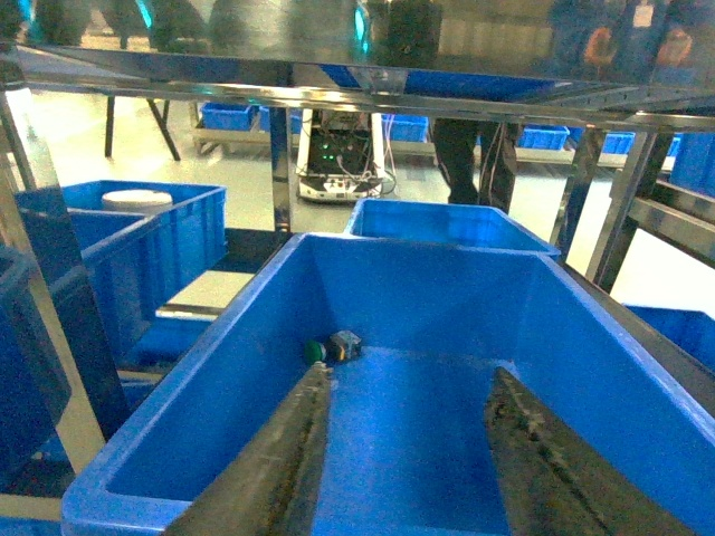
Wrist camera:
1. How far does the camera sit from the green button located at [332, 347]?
64.6 cm.
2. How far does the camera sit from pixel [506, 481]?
8.5 cm.
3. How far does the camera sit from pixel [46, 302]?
29.5 cm.
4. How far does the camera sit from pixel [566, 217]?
101.7 cm.
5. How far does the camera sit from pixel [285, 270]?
52.5 cm.
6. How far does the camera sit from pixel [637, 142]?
89.7 cm.
